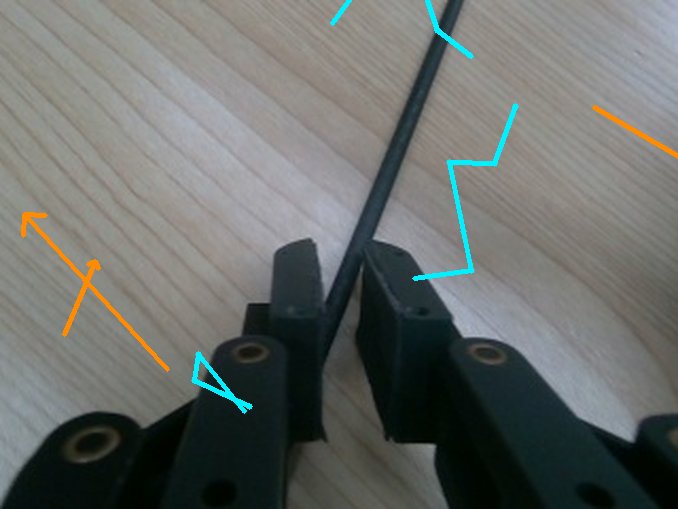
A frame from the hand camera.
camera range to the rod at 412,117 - 12.9cm
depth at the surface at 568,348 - 11.4cm
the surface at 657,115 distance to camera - 13.5cm
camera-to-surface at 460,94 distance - 13.3cm
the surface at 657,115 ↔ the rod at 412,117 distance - 6.8cm
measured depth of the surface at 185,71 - 13.0cm
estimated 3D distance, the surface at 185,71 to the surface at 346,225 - 6.6cm
